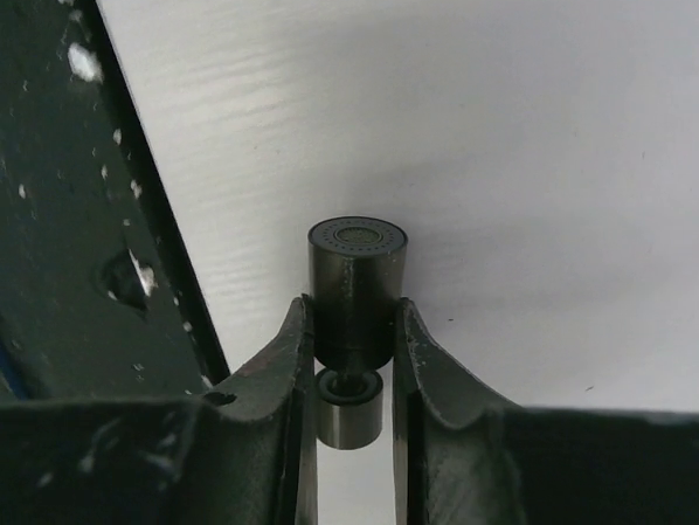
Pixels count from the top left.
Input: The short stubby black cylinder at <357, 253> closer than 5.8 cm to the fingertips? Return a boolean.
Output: true
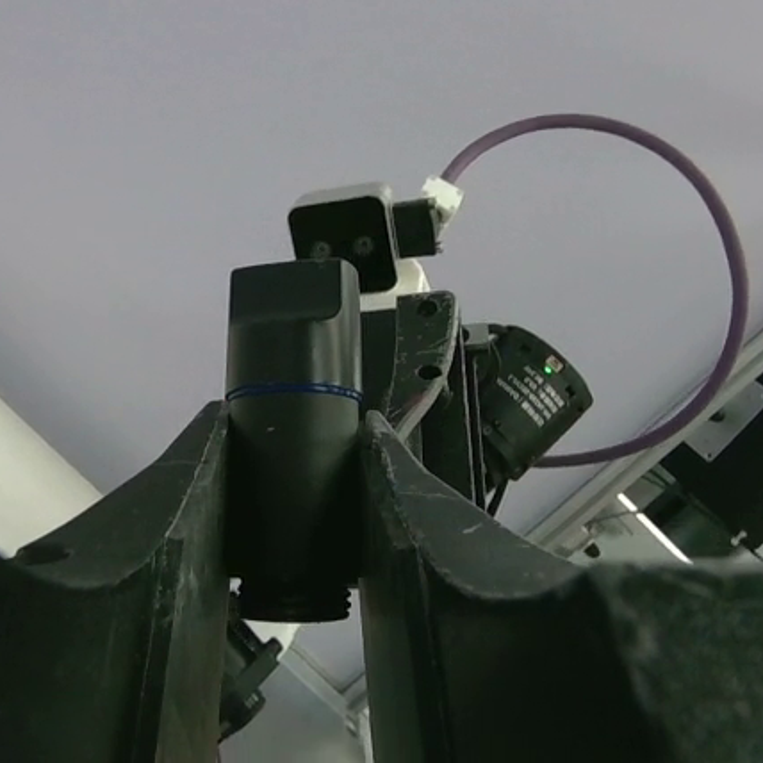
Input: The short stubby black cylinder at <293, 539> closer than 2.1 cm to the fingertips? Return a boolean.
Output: false
